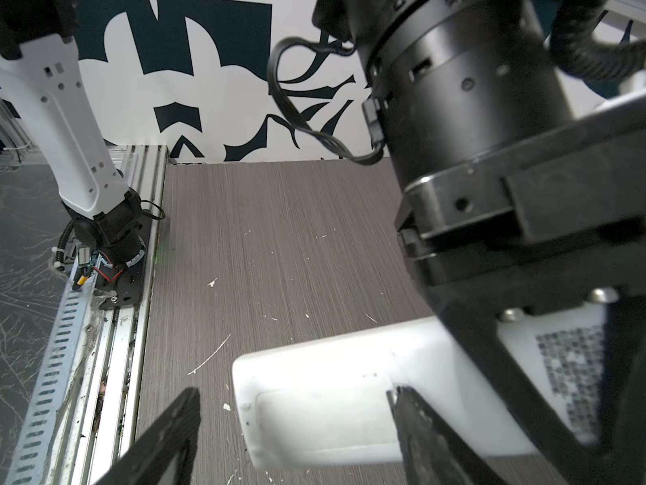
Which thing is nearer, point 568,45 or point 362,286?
point 568,45

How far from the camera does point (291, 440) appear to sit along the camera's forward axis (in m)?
0.11

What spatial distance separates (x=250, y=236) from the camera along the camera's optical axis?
0.55 meters

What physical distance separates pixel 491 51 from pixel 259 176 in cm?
62.3

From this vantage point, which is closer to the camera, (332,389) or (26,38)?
(332,389)

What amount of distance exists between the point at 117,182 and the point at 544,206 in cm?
42.9

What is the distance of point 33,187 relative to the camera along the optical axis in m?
0.51

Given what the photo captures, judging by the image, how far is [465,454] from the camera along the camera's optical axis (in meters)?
0.07

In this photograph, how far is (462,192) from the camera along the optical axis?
0.216 feet

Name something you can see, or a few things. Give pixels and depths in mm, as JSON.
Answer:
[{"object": "battery cover", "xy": [320, 419], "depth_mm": 109}]

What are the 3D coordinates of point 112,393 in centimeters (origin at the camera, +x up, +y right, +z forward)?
(-19.5, -29.1, 35.0)

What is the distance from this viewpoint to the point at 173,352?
39.8 centimetres

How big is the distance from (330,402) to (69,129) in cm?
33.1

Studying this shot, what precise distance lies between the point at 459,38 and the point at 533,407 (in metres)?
0.11

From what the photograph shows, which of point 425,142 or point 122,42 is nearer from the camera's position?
point 425,142

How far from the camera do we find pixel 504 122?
0.08 meters

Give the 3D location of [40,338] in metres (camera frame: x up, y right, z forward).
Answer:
(-0.131, -0.416, 0.365)

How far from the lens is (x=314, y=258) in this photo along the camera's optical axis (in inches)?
21.62
